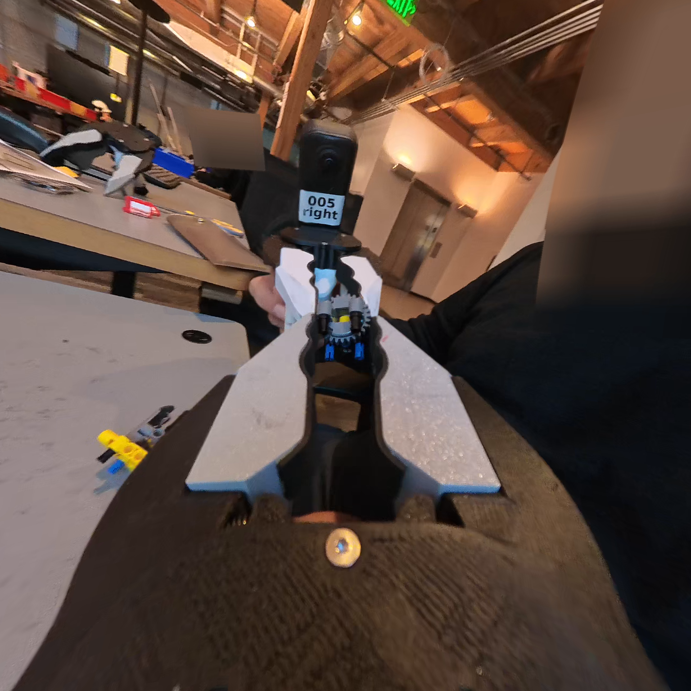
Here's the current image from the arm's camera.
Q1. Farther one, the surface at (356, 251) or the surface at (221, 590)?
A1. the surface at (356, 251)

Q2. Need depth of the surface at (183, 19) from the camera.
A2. about 4652 mm

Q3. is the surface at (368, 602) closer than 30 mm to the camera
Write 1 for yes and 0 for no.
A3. 0

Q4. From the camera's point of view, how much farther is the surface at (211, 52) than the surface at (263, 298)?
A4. about 4694 mm

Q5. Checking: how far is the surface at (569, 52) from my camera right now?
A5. about 2941 mm

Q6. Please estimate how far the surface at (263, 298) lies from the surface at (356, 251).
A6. about 90 mm

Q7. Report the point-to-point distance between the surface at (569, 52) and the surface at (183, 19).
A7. about 5634 mm

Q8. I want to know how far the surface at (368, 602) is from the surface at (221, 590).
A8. about 23 mm

